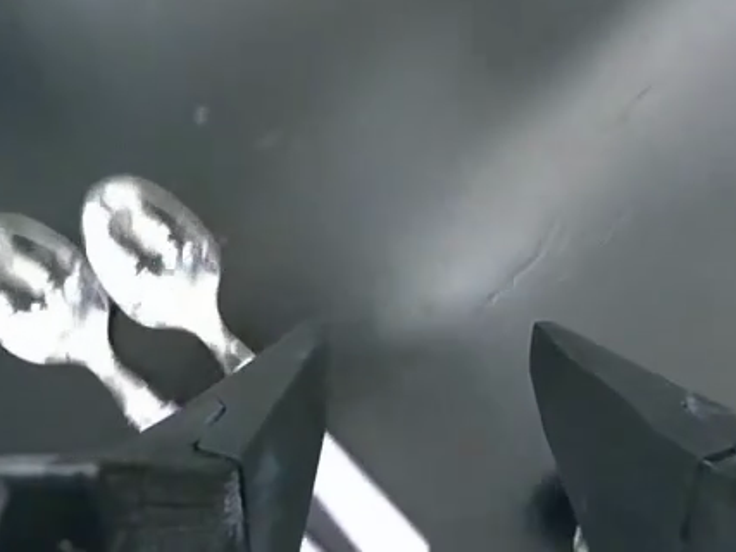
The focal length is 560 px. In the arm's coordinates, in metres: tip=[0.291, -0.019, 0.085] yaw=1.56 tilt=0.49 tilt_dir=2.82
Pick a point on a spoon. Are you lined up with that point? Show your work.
Spoon: at (24, 278)
Where the gripper would land: (367, 329)
Error right in the image ≈ -0.110 m
Error up in the image ≈ 0.017 m
Image right, in the arm's axes = (cos(yaw), sin(yaw)) = (cos(1.56), sin(1.56)) = (0.011, 1.000)
Image up, in the arm's axes = (-sin(yaw), cos(yaw)) = (-1.000, 0.011)
Move = error right × image right + error up × image up = -0.110 × (0.011, 1.000) + 0.017 × (-1.000, 0.011) = (-0.018, -0.110) m
Target = tip + move = (0.291, -0.019) + (-0.018, -0.110) = (0.273, -0.129) m
Length of the move = √((-0.018)² + (-0.110)²) = 0.111 m
Lined up (within 0.02 m)? 0.111 ≥ 0.02, so no
